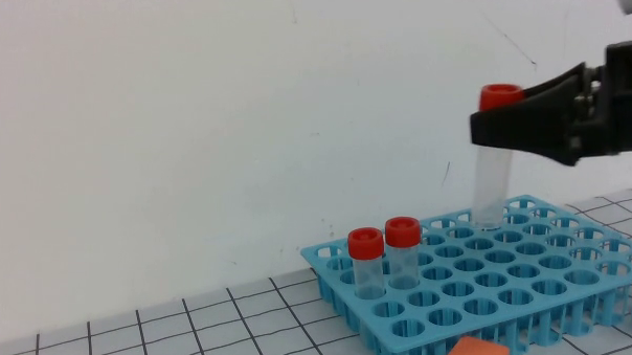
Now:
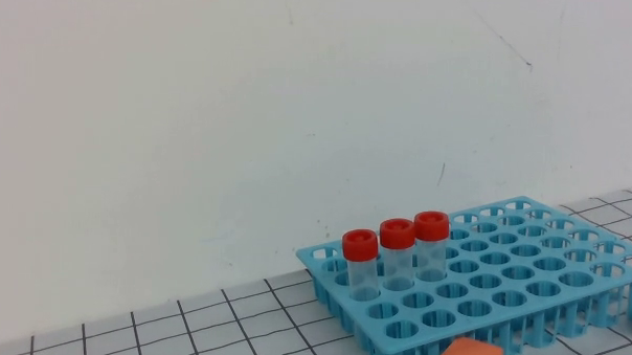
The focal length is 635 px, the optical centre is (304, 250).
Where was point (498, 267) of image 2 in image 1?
[504, 265]
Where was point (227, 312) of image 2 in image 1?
[232, 311]
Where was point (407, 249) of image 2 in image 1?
[412, 248]
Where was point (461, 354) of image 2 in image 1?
[467, 353]
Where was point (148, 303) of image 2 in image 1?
[152, 301]
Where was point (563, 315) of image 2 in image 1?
[569, 314]
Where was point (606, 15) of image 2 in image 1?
[612, 13]
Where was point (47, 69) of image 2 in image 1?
[53, 67]
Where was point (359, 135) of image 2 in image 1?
[364, 134]
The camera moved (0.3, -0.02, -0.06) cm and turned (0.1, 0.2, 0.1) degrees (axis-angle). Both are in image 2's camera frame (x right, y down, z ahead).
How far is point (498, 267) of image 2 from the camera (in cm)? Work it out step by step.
Match in image 1: (504, 265)
Lens distortion: small
With the camera's turn undone = (504, 265) rotated by (-0.1, -0.2, -0.1) degrees = (502, 266)
Parallax in x = 502 - 498 = 4 px, too small to triangulate
Depth by eye: about 56.6 cm
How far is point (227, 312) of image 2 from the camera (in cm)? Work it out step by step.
Match in image 1: (232, 311)
Lens distortion: small
With the camera's turn undone = (232, 311) rotated by (-0.1, -0.2, -0.1) degrees = (230, 312)
Parallax in x = 230 - 227 = 3 px, too small to triangulate
Depth by eye: about 64.4 cm
